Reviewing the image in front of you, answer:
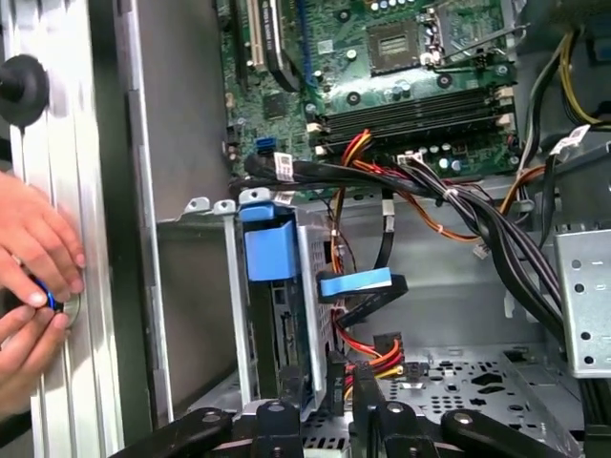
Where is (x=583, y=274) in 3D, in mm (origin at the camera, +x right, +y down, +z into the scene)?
(117, 17, 156)

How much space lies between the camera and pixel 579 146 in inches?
8.05

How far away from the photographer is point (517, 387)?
24.6 centimetres

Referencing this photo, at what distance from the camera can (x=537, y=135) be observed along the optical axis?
0.935 feet

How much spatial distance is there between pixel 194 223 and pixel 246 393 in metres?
0.107

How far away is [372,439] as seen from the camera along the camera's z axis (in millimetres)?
106

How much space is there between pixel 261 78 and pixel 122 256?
22.1 cm

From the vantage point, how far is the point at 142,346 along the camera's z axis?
0.197 meters

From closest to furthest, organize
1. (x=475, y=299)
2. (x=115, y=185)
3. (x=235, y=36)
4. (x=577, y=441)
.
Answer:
(x=577, y=441) < (x=115, y=185) < (x=475, y=299) < (x=235, y=36)

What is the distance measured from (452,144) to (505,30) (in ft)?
0.286

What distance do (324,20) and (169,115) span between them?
16.8 centimetres

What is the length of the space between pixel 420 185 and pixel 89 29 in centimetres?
22.0

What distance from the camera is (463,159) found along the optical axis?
30.2 cm

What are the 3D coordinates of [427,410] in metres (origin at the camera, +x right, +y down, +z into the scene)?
(0.077, 0.110, 0.233)

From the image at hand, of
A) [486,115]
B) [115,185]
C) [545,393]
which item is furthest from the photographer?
[486,115]

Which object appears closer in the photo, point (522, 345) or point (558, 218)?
point (558, 218)

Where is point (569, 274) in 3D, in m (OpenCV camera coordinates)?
(0.112, 0.017, 0.158)

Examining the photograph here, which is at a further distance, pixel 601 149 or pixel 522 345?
pixel 522 345

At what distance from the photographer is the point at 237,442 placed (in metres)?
0.102

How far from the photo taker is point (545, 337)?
0.966 feet

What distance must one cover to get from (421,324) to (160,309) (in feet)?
0.723

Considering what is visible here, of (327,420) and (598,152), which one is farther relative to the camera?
(327,420)

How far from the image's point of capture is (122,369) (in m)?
0.200
